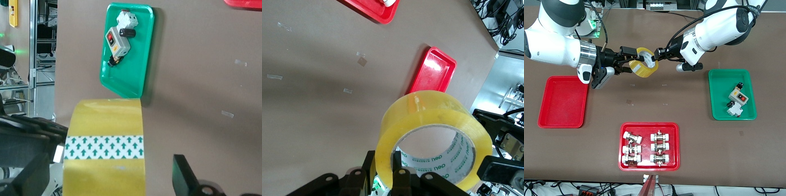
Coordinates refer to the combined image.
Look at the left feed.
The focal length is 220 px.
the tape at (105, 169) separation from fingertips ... 4 cm
